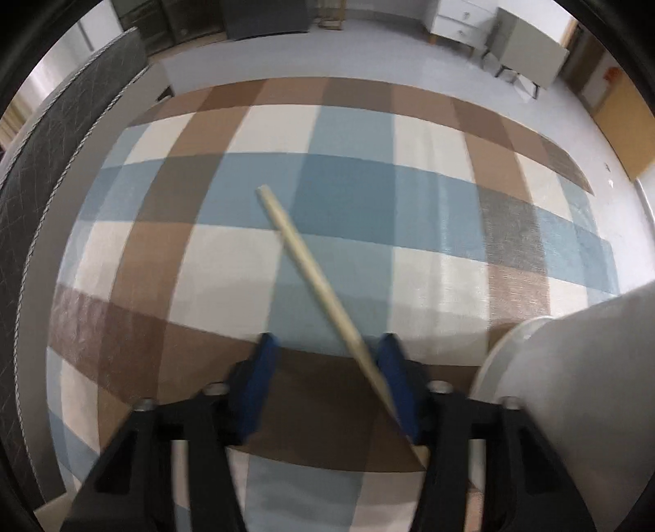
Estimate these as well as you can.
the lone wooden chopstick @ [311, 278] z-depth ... 0.13 metres.
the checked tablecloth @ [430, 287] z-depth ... 0.13 metres.
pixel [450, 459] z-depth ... 0.05 metres.
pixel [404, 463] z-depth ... 0.10 metres.
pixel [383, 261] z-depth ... 0.14 metres.
